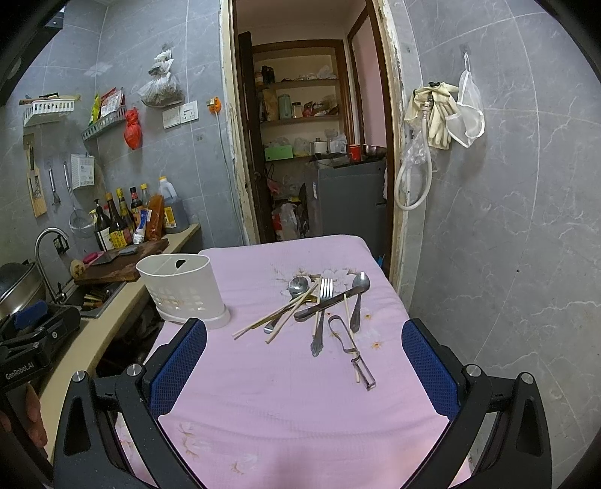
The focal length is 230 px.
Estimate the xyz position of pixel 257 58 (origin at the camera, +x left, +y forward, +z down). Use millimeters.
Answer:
(432, 1597, -1874)

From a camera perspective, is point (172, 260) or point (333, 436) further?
point (172, 260)

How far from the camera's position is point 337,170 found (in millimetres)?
1255

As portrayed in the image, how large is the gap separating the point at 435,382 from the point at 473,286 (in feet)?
2.72

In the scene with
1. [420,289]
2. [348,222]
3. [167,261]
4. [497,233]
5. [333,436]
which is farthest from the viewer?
[348,222]

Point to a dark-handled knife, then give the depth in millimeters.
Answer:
(323, 305), 422 millimeters

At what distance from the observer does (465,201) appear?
662mm

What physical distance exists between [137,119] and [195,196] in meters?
0.48

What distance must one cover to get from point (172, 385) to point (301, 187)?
1.97 m

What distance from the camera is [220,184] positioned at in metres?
0.91

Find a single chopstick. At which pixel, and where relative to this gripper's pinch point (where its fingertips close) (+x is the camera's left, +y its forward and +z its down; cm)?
(351, 332), offset (-7.8, 22.3, 9.1)

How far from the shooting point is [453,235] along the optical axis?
2.539ft

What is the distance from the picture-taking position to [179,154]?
2.708 feet

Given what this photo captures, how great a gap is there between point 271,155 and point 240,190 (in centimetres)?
115.1

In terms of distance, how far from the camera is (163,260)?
41.8 centimetres

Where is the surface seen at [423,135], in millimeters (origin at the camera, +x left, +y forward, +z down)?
(-456, 700, -443)

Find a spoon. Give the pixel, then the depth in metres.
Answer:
(358, 297), 0.437 metres

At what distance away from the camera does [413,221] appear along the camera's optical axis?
1.01 meters

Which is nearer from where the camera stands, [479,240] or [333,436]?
[333,436]

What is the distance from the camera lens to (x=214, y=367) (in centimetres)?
31.4
